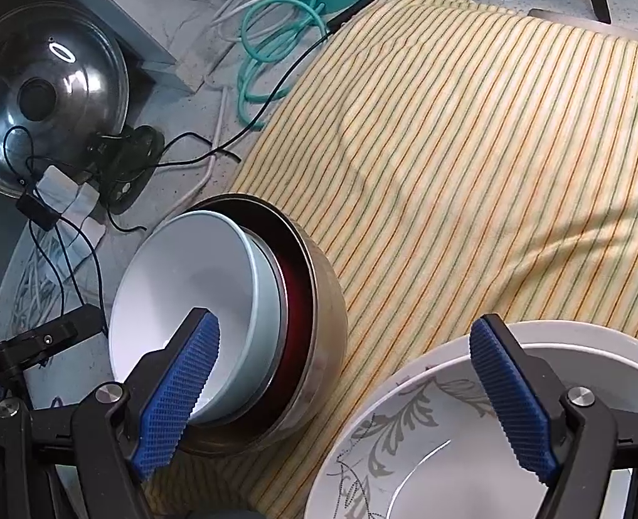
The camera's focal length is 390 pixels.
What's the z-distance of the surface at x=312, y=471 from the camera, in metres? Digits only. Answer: 0.212
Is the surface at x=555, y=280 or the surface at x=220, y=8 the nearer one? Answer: surface at x=555, y=280
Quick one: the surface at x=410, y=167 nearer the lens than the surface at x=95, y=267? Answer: yes
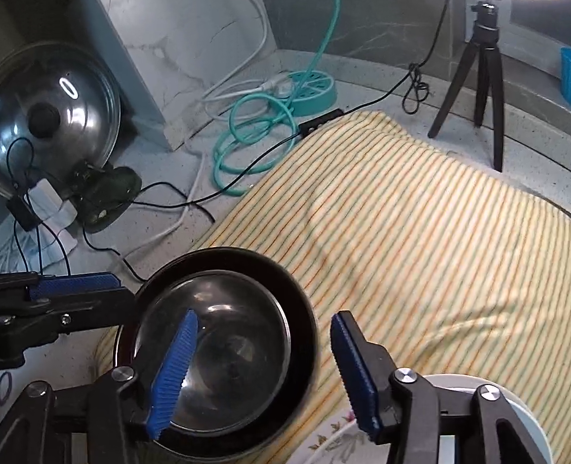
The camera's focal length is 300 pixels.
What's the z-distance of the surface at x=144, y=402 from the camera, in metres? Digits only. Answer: 0.065
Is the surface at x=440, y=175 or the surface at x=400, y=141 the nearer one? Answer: surface at x=440, y=175
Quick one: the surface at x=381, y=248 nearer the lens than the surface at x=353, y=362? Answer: no
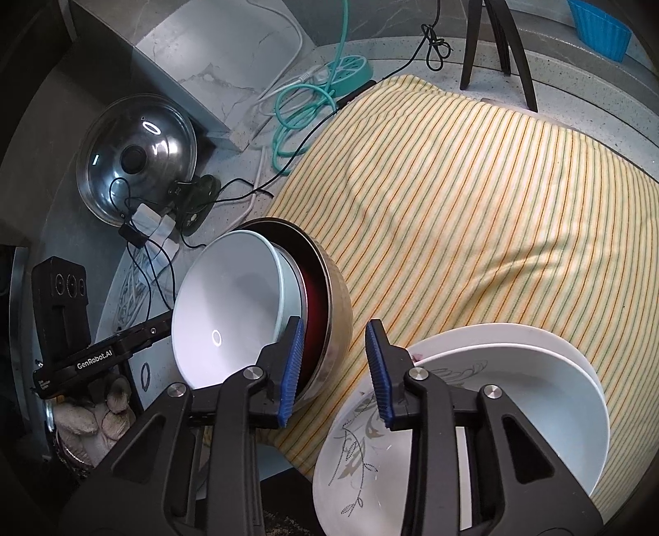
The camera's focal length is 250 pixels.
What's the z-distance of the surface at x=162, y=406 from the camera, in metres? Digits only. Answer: 0.055
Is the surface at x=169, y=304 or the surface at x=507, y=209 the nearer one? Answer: surface at x=507, y=209
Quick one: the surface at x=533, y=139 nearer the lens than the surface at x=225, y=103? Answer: yes
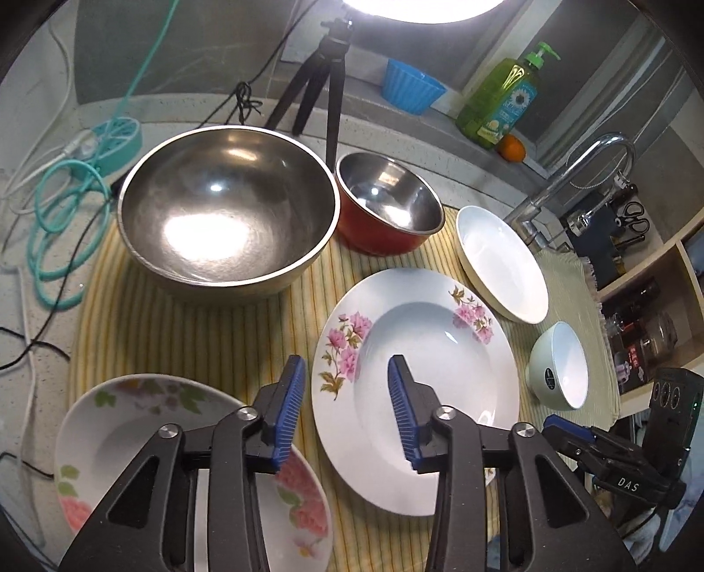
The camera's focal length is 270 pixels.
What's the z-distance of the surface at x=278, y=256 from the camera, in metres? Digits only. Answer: 0.187
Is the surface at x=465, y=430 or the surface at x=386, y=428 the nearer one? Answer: surface at x=465, y=430
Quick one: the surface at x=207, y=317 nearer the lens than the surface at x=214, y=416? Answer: no
